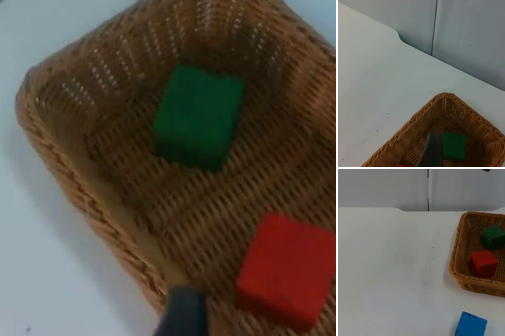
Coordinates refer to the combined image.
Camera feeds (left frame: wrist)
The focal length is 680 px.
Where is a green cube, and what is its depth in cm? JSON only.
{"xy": [198, 116], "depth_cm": 43.8}
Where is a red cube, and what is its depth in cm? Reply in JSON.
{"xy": [288, 266], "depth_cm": 39.0}
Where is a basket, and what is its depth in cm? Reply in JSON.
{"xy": [78, 167], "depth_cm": 43.3}
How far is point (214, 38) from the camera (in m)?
0.515
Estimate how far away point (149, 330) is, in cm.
44.1
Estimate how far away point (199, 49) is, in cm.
51.9
